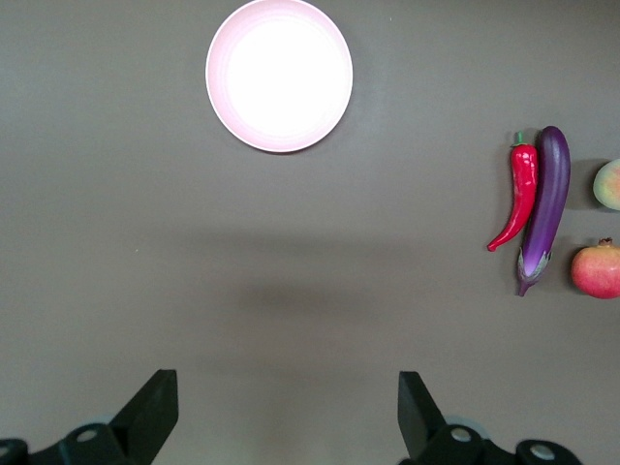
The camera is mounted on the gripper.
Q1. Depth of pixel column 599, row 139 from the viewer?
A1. roughly 53.8 centimeters

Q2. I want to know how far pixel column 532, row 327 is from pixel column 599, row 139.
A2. roughly 29.9 centimeters

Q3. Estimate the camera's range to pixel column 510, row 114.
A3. roughly 53.2 centimeters

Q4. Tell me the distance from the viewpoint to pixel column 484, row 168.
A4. roughly 54.8 centimeters

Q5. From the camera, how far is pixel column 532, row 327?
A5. roughly 59.6 centimeters

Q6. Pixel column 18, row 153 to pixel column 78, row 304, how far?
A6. roughly 24.3 centimeters

